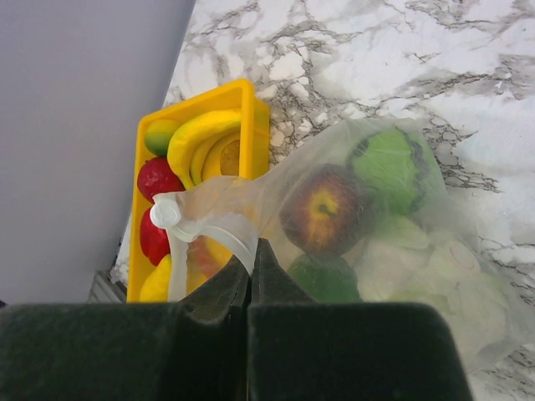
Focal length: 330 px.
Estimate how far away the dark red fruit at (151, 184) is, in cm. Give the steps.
Physical span: about 6.2 cm
Edge pixels: (140, 192), (172, 171)
Apparent span = sqrt((172 - 140)^2 + (192 - 171)^2) = 38 px
Depth = focal length * physical span / apparent span = 330 * 6.2 / 38 = 53.8 cm
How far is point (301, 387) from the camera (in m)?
0.03
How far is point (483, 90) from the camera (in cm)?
29.7
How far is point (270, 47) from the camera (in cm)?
46.6
